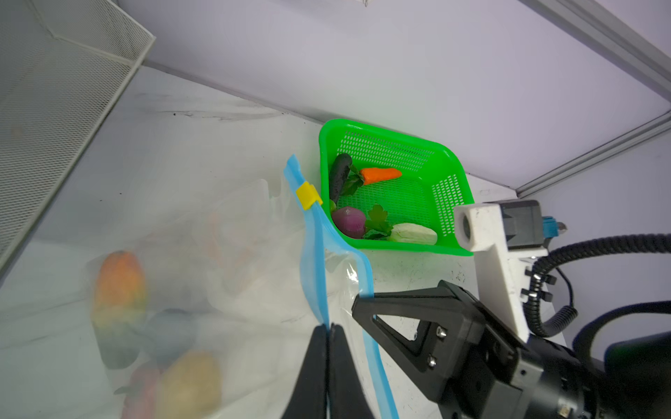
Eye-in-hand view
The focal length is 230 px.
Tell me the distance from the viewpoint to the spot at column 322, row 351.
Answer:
0.078 meters.
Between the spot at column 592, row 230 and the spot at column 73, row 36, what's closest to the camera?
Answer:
The spot at column 73, row 36.
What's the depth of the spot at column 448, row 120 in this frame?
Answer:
0.600 meters.
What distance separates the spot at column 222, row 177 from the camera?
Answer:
0.462 meters.
